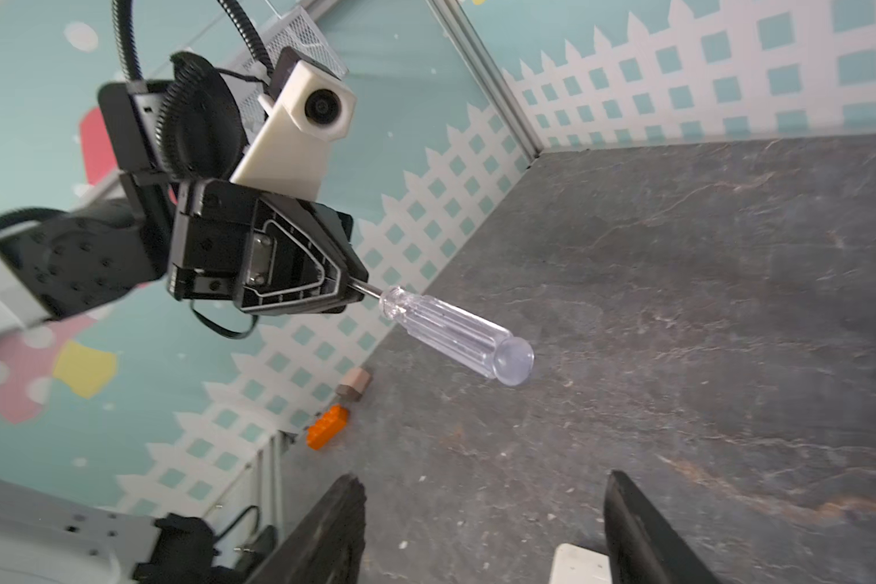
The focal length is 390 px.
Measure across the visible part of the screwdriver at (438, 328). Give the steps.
Real size ≈ 1.8 cm
Edge pixels: (429, 345), (452, 305)
Size in the image = √((452 - 429)² + (345 - 305)²) = 46 px
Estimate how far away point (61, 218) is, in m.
0.248
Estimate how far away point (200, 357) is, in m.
0.639
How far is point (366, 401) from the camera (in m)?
0.599
